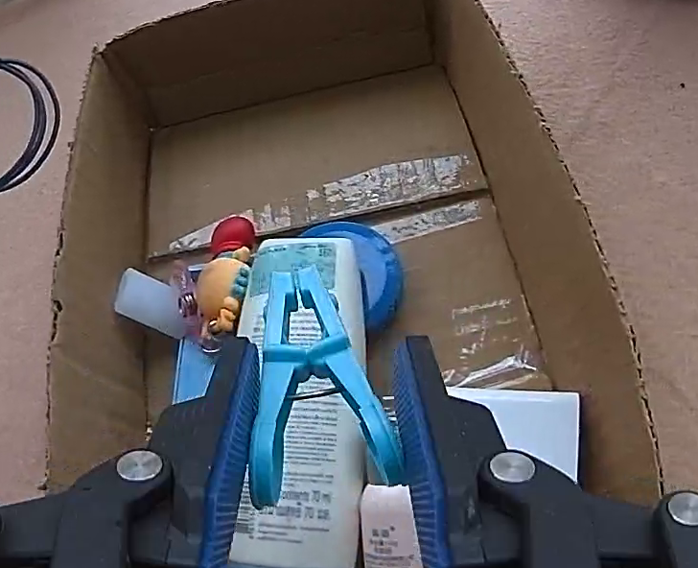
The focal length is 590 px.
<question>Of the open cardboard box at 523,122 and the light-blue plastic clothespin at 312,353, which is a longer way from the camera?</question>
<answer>The open cardboard box is further.</answer>
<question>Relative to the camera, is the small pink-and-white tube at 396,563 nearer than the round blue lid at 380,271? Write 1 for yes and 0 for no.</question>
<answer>1</answer>
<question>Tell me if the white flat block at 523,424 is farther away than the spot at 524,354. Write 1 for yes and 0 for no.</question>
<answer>0</answer>
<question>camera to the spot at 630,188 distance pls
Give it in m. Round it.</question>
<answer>Roughly 0.24 metres.</answer>
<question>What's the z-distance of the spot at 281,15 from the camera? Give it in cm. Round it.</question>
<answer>I'd say 24 centimetres.</answer>
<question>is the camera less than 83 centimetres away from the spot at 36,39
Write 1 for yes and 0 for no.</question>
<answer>1</answer>
